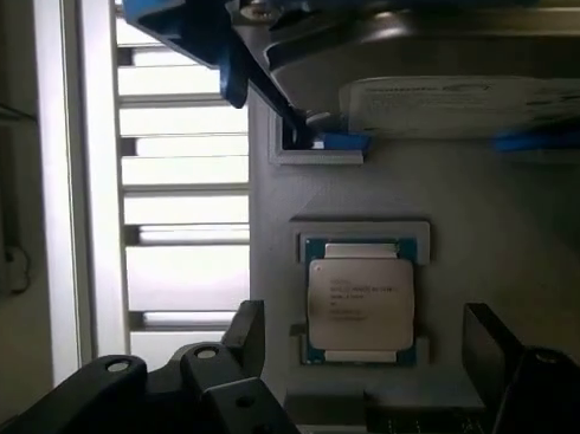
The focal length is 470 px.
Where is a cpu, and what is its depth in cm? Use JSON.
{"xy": [359, 304], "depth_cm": 18.5}
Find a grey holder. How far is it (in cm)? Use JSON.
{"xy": [514, 245], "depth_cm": 19.5}
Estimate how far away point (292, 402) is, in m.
0.195
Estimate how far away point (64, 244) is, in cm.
20.9
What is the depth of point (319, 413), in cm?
18.9
